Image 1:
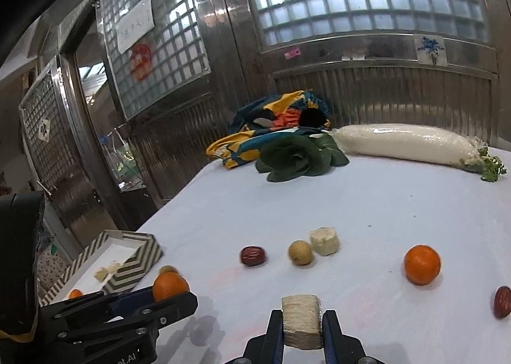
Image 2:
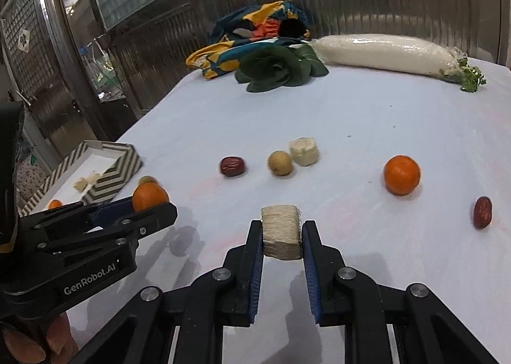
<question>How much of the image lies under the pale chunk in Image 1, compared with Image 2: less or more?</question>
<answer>Less.</answer>
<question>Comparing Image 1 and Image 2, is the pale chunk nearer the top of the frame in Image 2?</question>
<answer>Yes.</answer>
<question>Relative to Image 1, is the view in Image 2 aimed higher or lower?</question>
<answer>Lower.</answer>
